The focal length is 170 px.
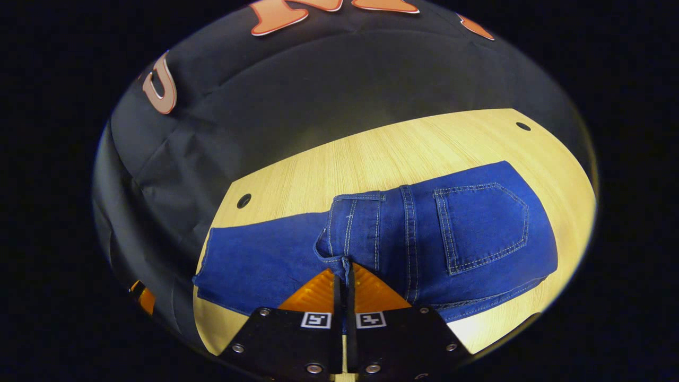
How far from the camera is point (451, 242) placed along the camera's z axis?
5.35 inches

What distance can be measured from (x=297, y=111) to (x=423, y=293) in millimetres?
431

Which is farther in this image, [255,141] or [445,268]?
[255,141]

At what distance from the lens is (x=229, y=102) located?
27.6cm

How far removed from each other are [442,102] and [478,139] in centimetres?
16.3

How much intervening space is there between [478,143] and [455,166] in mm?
113

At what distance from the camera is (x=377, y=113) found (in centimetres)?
36.8

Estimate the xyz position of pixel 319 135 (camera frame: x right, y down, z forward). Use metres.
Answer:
(-0.055, -0.176, 0.414)

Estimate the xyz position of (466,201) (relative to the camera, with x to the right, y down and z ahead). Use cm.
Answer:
(14.5, 0.8, 15.6)

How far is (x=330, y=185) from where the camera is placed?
0.325 m

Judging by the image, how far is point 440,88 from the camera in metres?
0.291

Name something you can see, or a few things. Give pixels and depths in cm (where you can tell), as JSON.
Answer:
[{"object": "jeans", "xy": [425, 239], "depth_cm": 15.0}, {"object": "leg portion", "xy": [255, 260]}, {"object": "back pocket", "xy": [483, 225], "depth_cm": 13.1}, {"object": "light wooden table", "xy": [371, 154], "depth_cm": 34.5}]

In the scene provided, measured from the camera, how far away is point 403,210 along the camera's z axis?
17.8 cm

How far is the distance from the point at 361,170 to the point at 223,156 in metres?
0.411

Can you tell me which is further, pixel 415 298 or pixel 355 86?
pixel 355 86

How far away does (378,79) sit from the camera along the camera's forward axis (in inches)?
11.19

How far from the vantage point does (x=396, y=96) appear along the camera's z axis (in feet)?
1.068

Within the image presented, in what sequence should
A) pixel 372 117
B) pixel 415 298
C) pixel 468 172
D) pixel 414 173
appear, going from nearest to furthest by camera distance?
pixel 415 298 → pixel 468 172 → pixel 414 173 → pixel 372 117
